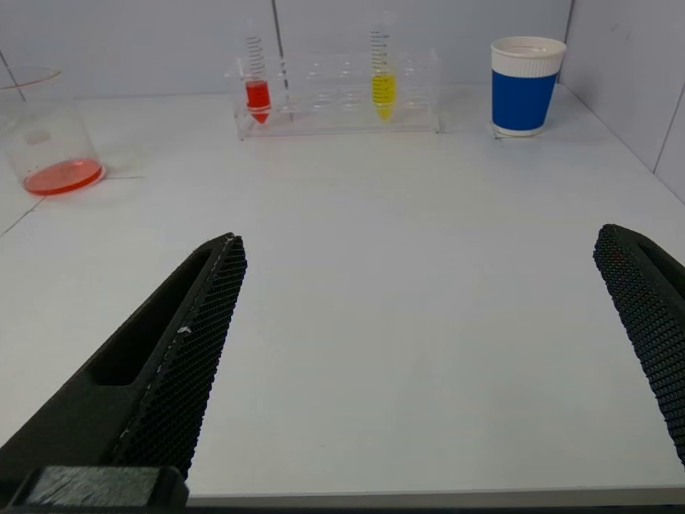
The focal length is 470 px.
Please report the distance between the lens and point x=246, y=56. Estimated at 56.6 cm.
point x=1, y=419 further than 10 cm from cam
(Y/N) Y
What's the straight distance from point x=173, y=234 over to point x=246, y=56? ~27.1 cm
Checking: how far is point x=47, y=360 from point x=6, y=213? approx 23.1 cm
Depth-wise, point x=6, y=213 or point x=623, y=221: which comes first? Point x=623, y=221 is the nearer one.
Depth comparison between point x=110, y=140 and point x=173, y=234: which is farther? Point x=110, y=140 lies farther out.
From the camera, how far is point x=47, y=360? 30.4 cm from the camera.
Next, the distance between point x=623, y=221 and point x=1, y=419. About 44.9 cm apart.
